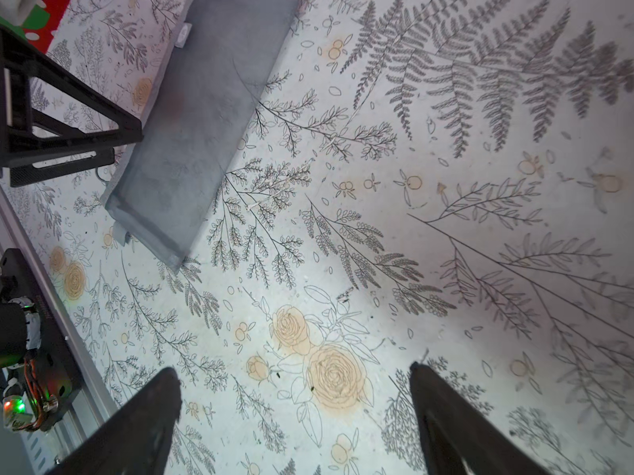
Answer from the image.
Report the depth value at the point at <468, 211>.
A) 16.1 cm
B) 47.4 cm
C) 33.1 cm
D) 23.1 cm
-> A) 16.1 cm
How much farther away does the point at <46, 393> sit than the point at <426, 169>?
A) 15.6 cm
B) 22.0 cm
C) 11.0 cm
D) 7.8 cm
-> D) 7.8 cm
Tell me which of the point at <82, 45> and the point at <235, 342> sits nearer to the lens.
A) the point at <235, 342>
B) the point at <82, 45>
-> A) the point at <235, 342>
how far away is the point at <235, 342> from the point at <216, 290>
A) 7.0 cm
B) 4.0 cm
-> B) 4.0 cm
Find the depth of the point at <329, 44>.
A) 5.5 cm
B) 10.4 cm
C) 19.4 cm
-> C) 19.4 cm
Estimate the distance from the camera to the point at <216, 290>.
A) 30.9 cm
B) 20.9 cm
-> B) 20.9 cm
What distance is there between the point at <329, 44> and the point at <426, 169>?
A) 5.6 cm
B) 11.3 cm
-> B) 11.3 cm
